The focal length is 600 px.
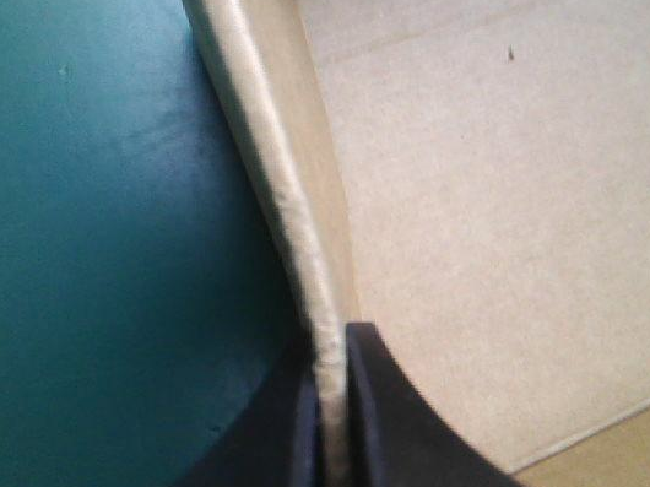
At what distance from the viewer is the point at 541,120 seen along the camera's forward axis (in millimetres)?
205

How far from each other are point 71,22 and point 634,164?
0.191 metres

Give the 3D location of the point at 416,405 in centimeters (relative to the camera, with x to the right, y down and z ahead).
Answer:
(1.3, 2.3, 8.7)

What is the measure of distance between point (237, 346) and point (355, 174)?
0.067m

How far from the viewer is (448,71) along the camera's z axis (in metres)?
0.197

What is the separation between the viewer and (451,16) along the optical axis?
7.65 inches

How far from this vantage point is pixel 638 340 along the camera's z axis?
0.224 metres

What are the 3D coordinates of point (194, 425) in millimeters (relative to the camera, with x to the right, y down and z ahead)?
(-41, 57, 197)

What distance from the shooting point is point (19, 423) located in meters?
0.187

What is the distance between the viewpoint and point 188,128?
0.616ft

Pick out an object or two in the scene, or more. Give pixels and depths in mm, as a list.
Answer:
- cover [504,191]: 206 mm
- brown floor [529,191]: 208 mm

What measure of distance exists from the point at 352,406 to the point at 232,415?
0.112 m

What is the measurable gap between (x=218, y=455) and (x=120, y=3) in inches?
5.96

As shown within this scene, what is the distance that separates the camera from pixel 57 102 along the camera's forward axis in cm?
18.0

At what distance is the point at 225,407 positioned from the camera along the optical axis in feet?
0.652
